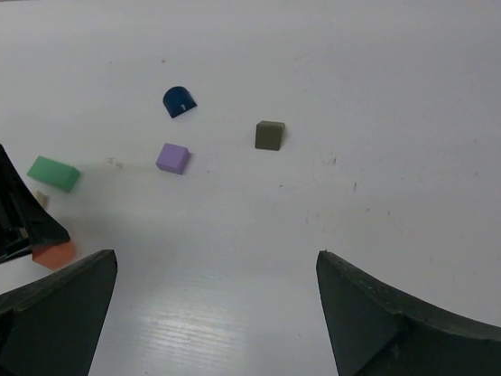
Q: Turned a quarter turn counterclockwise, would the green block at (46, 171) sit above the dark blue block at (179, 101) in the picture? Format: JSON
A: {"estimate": "no"}
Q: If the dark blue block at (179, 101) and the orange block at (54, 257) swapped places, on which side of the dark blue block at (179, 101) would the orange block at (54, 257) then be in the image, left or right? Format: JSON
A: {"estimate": "right"}
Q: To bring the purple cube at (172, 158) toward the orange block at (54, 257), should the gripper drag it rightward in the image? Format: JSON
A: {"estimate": "no"}
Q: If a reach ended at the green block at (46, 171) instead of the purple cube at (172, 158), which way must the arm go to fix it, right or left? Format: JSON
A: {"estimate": "right"}
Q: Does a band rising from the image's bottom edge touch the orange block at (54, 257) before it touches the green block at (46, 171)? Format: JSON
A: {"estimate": "yes"}
